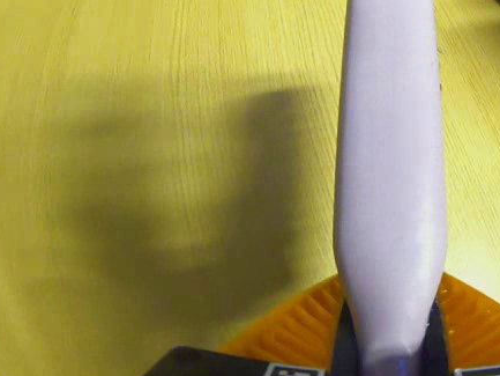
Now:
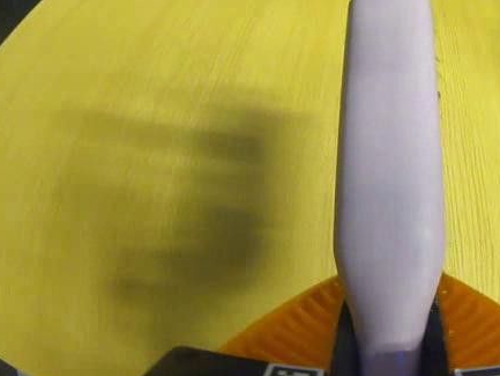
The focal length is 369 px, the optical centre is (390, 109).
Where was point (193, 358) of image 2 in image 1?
on the gripper
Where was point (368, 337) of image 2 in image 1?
on the gripper
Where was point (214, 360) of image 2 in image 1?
on the gripper
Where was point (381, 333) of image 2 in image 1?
on the gripper
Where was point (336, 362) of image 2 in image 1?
on the gripper
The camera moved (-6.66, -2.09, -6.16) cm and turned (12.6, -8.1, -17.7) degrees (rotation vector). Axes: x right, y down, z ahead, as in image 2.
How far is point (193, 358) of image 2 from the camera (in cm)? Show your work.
Same point in image 1: it moves with the camera, so can't triangulate
Depth: about 6.3 cm
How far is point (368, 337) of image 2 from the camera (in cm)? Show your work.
Same point in image 1: it moves with the camera, so can't triangulate
Depth: about 8.8 cm
